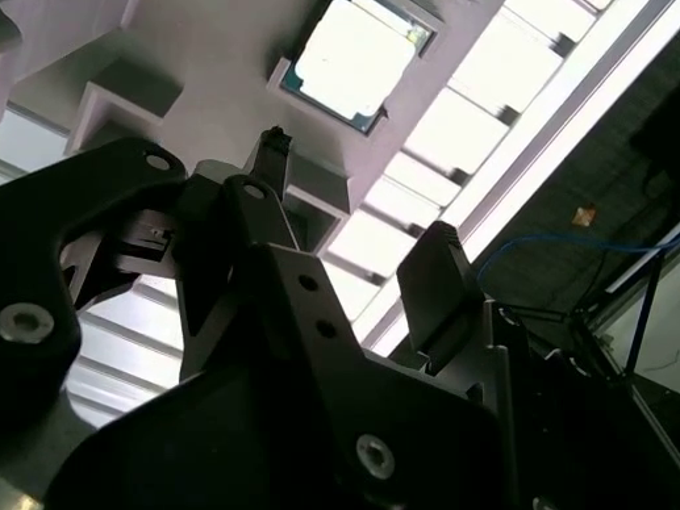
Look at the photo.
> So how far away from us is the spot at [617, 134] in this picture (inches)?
44.6in
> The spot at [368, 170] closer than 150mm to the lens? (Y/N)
N
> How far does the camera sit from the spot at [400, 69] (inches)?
9.1in
